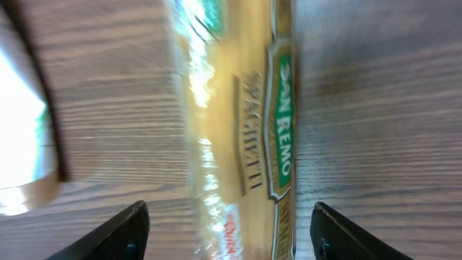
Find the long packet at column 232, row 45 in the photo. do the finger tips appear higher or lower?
lower
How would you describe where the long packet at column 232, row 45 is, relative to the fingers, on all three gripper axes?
0.1 centimeters right / 6.4 centimeters up / 1.4 centimeters forward
